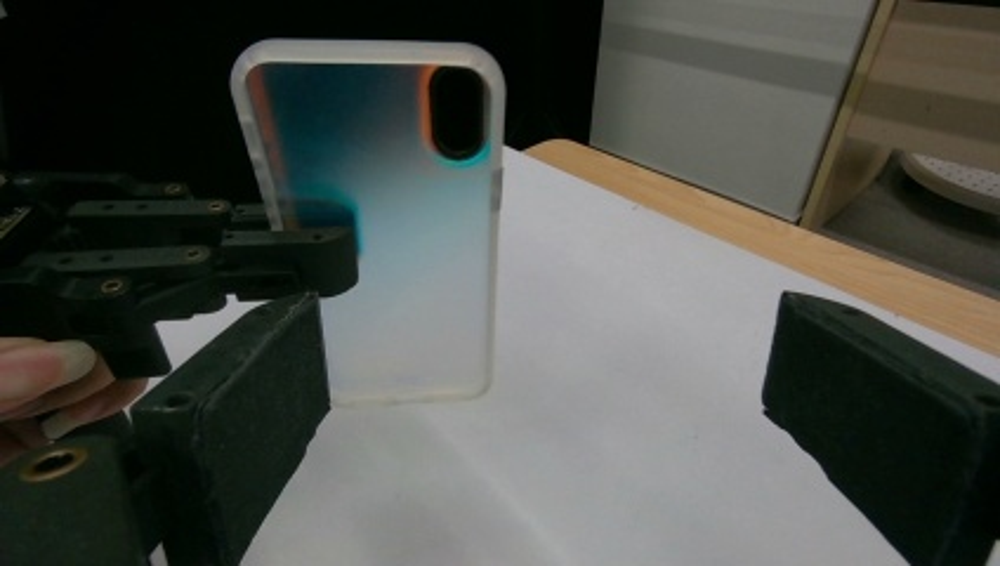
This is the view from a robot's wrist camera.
### Could you tell me whether the translucent frosted phone case would fit into a gap 1 in wide? (Y/N)
N

